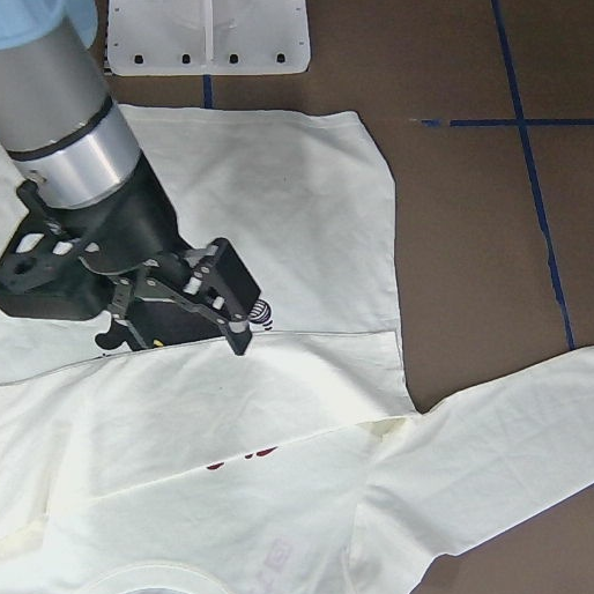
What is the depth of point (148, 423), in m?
0.833
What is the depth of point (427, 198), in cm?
96.9
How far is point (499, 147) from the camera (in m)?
1.011
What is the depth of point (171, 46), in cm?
102.7
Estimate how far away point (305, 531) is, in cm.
79.1
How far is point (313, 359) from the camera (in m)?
0.852
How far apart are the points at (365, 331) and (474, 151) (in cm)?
29.6
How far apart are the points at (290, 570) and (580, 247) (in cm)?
51.6
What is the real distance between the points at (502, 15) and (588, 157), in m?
0.247
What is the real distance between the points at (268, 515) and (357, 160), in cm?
44.3
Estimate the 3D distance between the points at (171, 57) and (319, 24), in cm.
20.5
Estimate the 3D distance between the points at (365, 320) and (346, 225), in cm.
12.3
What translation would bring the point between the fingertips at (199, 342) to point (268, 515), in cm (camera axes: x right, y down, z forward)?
5.6, 17.5, 15.2
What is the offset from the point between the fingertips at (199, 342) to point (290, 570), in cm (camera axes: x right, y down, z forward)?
7.7, 22.4, 13.3
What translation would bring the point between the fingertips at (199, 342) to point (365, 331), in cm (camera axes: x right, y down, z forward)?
16.4, -0.9, 24.5
